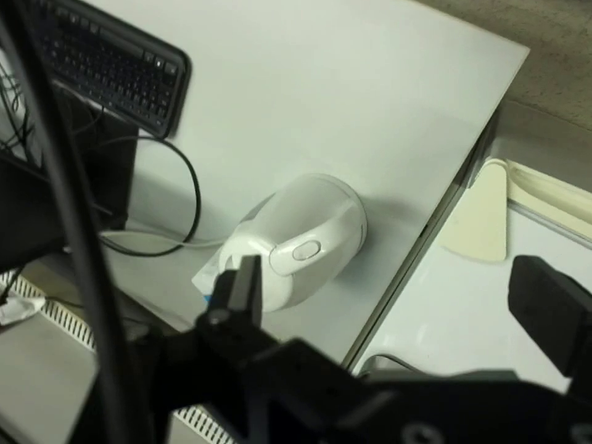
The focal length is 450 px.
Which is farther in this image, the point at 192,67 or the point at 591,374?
the point at 192,67

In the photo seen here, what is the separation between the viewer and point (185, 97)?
33.53 inches

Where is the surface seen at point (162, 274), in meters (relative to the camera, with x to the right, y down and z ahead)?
(-0.314, 0.123, 1.068)

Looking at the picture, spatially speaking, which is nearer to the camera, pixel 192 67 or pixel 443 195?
pixel 443 195

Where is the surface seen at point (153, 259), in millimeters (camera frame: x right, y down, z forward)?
(-335, 88, 1068)

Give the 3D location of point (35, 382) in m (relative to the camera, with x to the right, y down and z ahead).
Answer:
(-0.514, 0.317, 0.901)

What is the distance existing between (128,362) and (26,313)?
3.720 feet

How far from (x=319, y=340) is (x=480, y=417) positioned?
0.79m

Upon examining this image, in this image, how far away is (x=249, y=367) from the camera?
0.10m

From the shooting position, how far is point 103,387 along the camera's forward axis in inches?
3.40

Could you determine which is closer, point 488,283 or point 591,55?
point 488,283

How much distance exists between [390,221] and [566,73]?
815 millimetres

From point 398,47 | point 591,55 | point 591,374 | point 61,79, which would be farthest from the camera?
point 591,55

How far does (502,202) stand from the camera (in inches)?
19.04

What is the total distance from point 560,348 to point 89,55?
1019 millimetres

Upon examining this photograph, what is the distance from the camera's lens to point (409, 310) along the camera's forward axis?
1.943 feet

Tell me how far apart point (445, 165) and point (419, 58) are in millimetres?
159

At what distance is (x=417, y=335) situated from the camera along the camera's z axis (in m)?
0.59

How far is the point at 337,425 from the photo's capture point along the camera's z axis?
7.6 centimetres

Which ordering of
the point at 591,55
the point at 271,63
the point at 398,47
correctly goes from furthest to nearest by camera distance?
1. the point at 591,55
2. the point at 271,63
3. the point at 398,47

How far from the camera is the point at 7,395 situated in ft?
2.82

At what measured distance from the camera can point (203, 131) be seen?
0.85 meters

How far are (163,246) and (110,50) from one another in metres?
0.42
